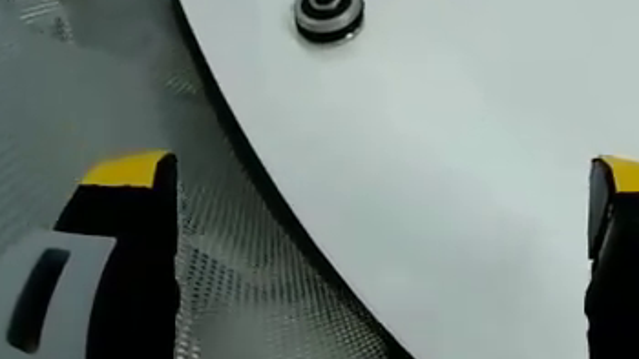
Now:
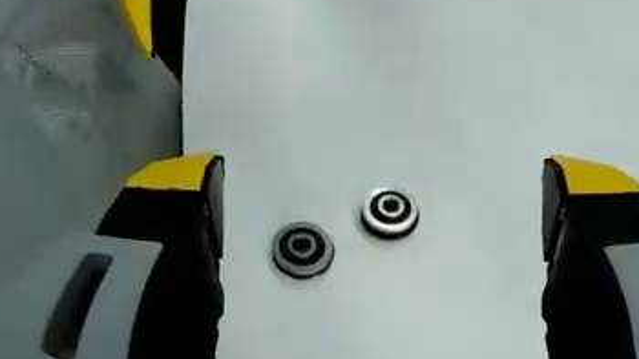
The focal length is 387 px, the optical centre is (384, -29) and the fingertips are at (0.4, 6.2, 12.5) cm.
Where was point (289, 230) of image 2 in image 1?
out of view
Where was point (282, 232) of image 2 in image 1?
out of view
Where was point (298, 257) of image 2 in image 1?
[324, 11]
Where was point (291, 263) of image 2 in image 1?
[317, 20]
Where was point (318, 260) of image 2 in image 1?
[347, 9]
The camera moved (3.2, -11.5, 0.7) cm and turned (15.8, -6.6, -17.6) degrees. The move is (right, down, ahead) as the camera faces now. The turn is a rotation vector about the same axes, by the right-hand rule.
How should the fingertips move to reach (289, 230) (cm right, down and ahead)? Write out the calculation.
In image 1: out of view, so can't triangulate
Depth by eye ≈ 21.8 cm
Right of the camera ≈ -6.6 cm
Down from the camera ≈ 17.9 cm
Offset = (right, down, depth) - fingertips = (-6.6, 17.9, 21.8) - (0.4, 6.2, 12.5) = (-7.0, 11.7, 9.3) cm
If I closed now, would that point be between the fingertips? no
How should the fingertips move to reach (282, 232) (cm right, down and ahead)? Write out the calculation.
In image 1: out of view, so can't triangulate
Depth by eye ≈ 21.6 cm
Right of the camera ≈ -7.1 cm
Down from the camera ≈ 18.0 cm
Offset = (right, down, depth) - fingertips = (-7.1, 18.0, 21.6) - (0.4, 6.2, 12.5) = (-7.5, 11.8, 9.1) cm
If I closed now, would that point be between the fingertips? no
